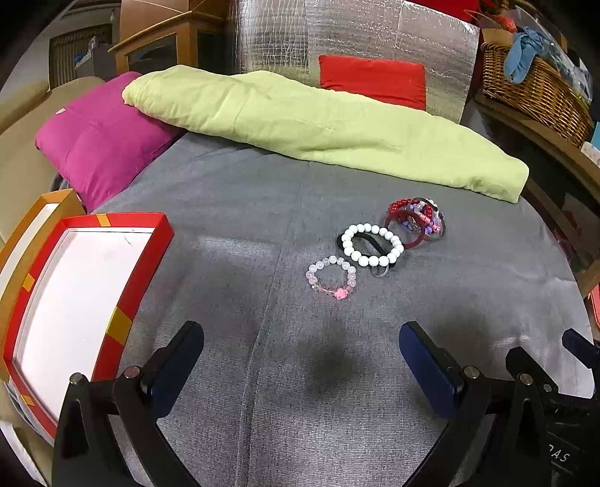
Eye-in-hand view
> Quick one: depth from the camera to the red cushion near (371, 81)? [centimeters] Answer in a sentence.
Measured from the camera, the red cushion near (371, 81) is 62.3 centimetres away.
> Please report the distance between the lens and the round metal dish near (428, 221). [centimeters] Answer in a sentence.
The round metal dish near (428, 221) has a depth from the camera of 24.8 centimetres.
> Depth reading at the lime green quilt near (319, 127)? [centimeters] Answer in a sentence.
The lime green quilt near (319, 127) sits 33.2 centimetres from the camera.
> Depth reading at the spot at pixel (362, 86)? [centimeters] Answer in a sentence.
In this image, the depth of the spot at pixel (362, 86) is roughly 64.2 centimetres.
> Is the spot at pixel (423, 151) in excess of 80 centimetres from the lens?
no
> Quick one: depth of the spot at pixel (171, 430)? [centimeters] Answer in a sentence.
The distance from the camera to the spot at pixel (171, 430) is 11.2 centimetres.
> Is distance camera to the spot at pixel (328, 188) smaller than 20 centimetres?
no
